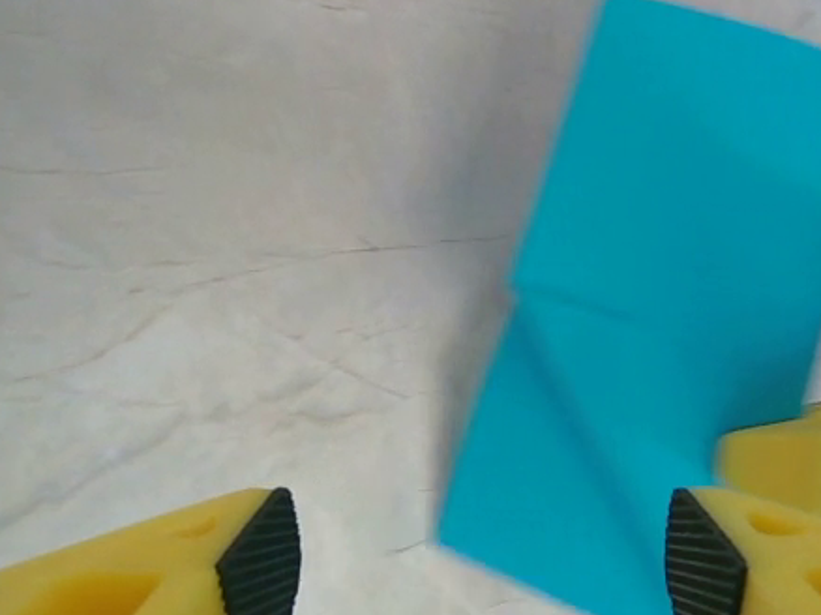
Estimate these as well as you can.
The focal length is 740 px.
the smooth teal sheet near <679, 263> - width ... 3.6 inches
the smooth teal sheet near <679, 263> estimated length ... 7.4 inches
the smooth teal sheet near <679, 263> depth from viewpoint ... 8.6 inches
